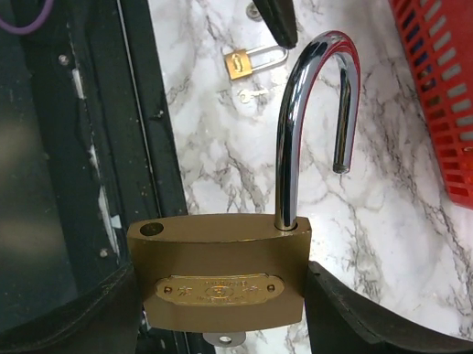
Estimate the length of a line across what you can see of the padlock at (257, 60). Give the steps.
Physical span ≈ 2.8 cm
Edges: (253, 48), (260, 70)
Span in pixels = sqrt((260 - 253)^2 + (70 - 48)^2) = 23 px
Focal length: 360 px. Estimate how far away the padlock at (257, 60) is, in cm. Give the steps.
Depth = focal length * physical span / span in pixels = 360 * 2.8 / 23 = 43.8 cm
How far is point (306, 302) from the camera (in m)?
0.137
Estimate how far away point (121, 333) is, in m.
0.111
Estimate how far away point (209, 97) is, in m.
0.432
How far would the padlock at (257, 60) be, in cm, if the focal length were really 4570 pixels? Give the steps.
Depth = focal length * physical span / span in pixels = 4570 * 2.8 / 23 = 556.3 cm
